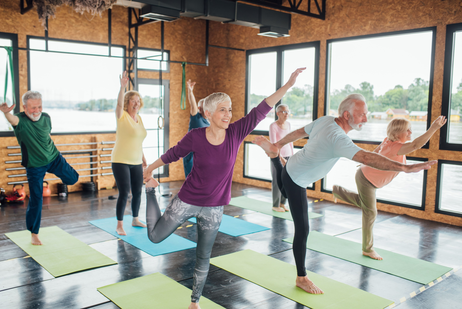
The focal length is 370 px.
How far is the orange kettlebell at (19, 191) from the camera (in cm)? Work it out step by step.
Edges: (17, 183), (22, 200)
True span ≈ 25.7 cm
Apparent span = √((22 − 17)² + (200 − 183)²) = 18 px
Depth = focal length × true span / apparent span = 370 × 25.7 / 18 = 528.3 cm
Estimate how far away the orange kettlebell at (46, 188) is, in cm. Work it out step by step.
Edges: (46, 181), (44, 196)
True span ≈ 24.5 cm
Apparent span = √((46 − 44)² + (196 − 181)²) = 15 px
Depth = focal length × true span / apparent span = 370 × 24.5 / 15 = 604.3 cm
